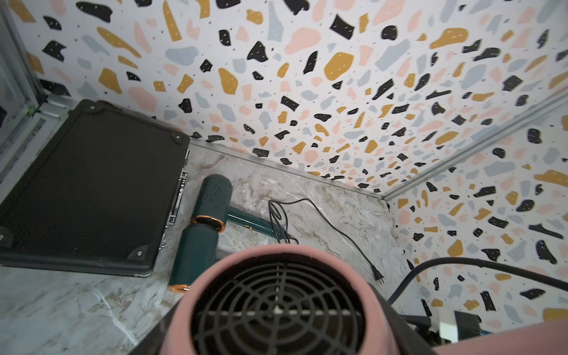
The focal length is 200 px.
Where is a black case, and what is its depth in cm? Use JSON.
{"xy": [85, 210], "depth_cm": 31.8}
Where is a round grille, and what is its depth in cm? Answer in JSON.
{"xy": [279, 305], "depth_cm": 7.1}
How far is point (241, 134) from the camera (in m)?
0.597
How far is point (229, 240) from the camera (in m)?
0.479
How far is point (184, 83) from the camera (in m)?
0.452
